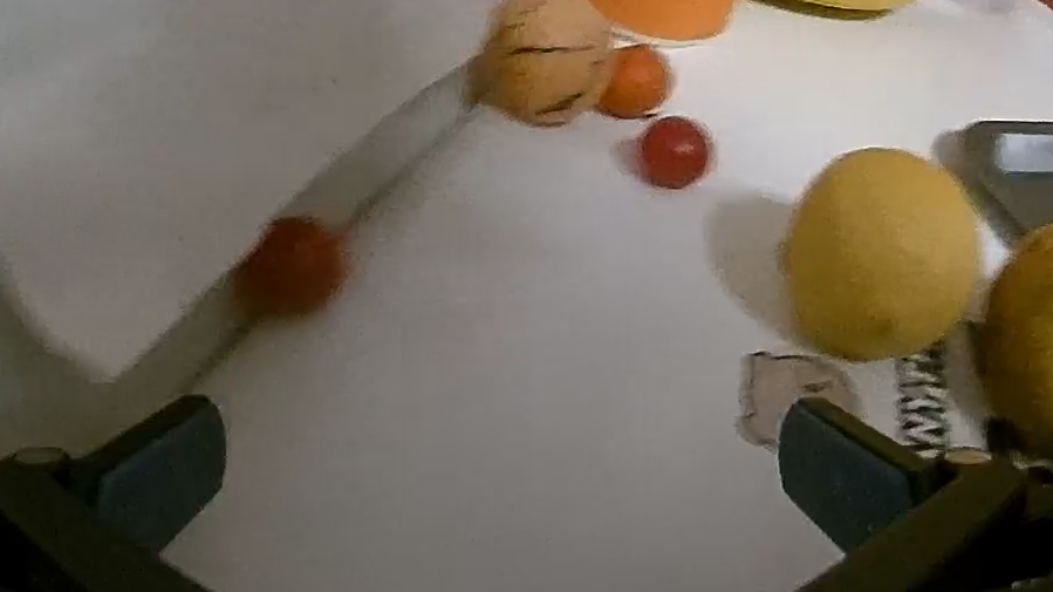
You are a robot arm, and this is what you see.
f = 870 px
### Would the red fruit at pixel (672, 150) make it through a 0.01 m-wide passage? Answer in JSON.
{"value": false}

### What's the depth of the red fruit at pixel (672, 150) in this frame in metres? Answer in JSON.
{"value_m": 0.288}

